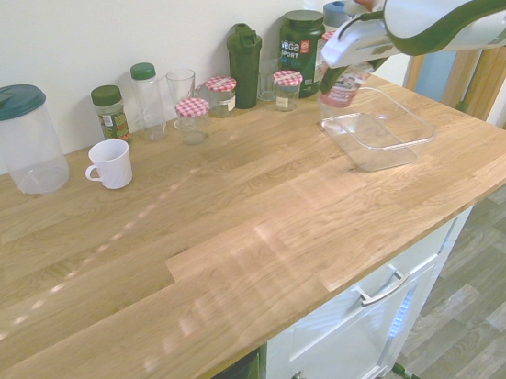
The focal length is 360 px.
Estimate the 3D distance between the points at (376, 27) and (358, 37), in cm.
3.1
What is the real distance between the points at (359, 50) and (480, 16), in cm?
22.1
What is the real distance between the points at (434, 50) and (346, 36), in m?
0.166
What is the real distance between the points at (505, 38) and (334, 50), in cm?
22.0
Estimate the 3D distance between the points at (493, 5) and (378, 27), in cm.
20.3
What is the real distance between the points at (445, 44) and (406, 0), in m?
0.066
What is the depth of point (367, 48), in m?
0.575
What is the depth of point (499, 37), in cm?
42.2
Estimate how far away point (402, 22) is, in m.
0.417
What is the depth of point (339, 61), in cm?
58.0
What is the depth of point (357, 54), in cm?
58.0
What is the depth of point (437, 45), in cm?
40.3
